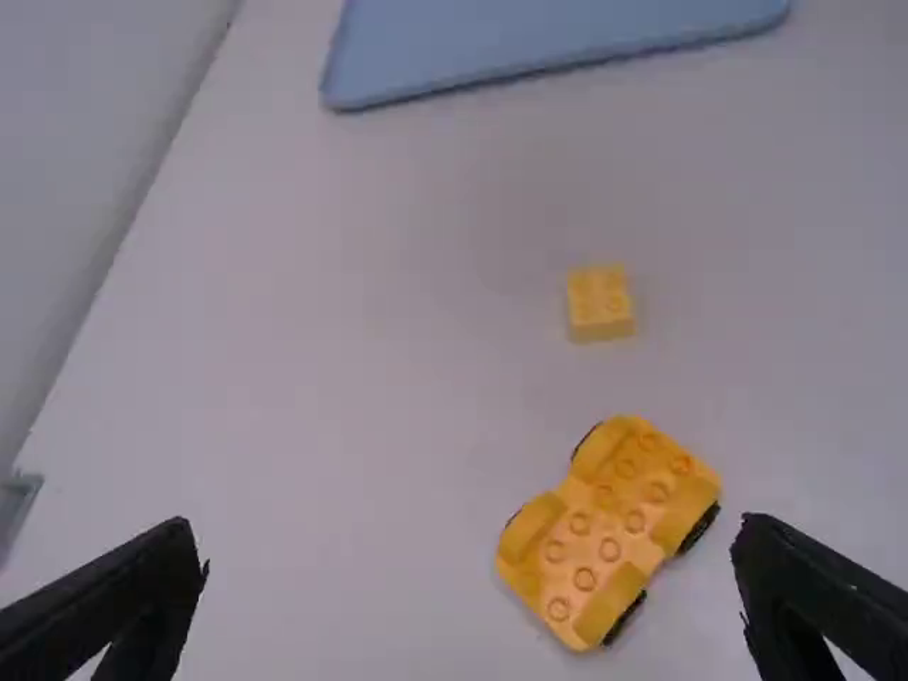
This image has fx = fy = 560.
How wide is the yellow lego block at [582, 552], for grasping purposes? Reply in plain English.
It measures about 5.0 cm.

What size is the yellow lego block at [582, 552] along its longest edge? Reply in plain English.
It measures roughly 9.3 cm.

